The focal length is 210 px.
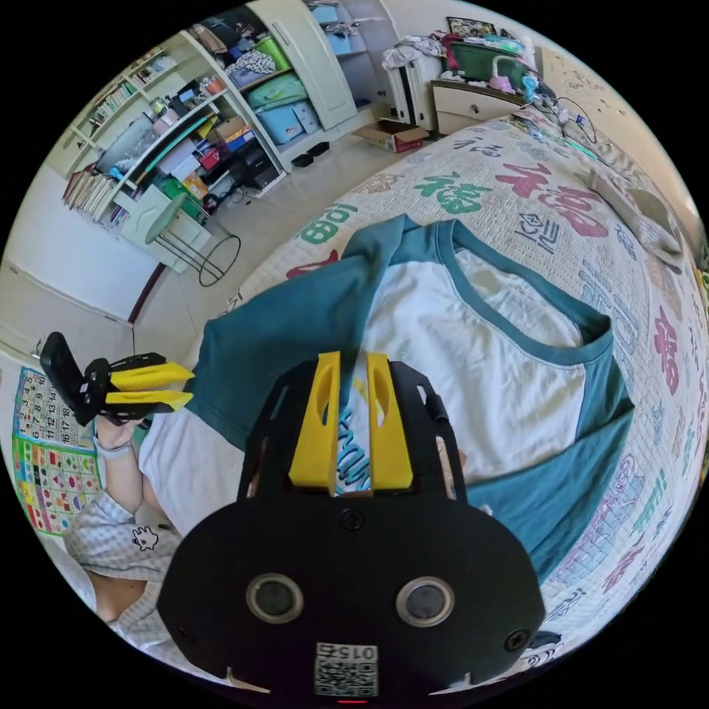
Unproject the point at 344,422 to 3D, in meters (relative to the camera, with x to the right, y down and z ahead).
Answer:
(-0.009, 0.053, 0.167)

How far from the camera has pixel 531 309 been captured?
134mm

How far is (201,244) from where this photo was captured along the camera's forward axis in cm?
112.8

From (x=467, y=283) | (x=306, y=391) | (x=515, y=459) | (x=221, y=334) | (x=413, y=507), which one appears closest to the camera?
(x=413, y=507)

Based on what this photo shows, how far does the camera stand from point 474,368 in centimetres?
14.1

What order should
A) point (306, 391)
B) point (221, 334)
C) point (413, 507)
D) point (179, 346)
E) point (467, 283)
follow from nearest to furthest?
point (413, 507)
point (306, 391)
point (467, 283)
point (221, 334)
point (179, 346)

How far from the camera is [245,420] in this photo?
0.183 meters

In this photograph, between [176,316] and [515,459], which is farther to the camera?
[176,316]

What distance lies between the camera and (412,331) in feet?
0.546

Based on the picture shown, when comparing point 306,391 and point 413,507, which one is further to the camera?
point 306,391

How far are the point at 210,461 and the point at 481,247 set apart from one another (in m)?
0.361

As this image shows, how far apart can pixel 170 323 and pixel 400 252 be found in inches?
58.28

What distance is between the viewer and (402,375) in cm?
9.6

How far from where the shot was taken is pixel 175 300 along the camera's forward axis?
1.058m

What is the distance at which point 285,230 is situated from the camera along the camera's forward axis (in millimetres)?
897

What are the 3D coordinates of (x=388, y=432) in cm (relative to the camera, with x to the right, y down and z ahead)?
(1.2, 2.7, 7.2)

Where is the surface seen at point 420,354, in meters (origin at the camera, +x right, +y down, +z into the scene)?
(0.052, -0.003, 0.160)

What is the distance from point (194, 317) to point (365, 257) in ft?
3.829

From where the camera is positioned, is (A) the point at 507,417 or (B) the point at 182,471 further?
(B) the point at 182,471

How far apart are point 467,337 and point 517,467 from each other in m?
0.108

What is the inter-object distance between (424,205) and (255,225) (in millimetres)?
1193

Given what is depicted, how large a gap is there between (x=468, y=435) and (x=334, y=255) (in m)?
0.216

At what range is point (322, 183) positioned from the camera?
0.949 m
